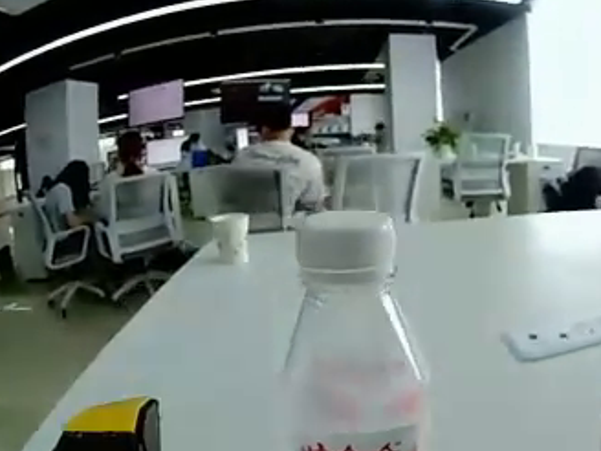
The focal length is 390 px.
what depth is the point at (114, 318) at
Roughly 2.34 m from the viewpoint.
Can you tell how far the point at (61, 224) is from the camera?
Maybe 2.41 m.
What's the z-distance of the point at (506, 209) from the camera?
I'd say 3.04 m.
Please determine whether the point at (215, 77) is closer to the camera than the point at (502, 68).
No.
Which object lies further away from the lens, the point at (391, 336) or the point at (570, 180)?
The point at (570, 180) is the more distant one.
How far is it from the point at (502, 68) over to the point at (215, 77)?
Estimated: 3.99 m.
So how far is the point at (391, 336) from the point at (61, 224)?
It comes to 2.89 m.
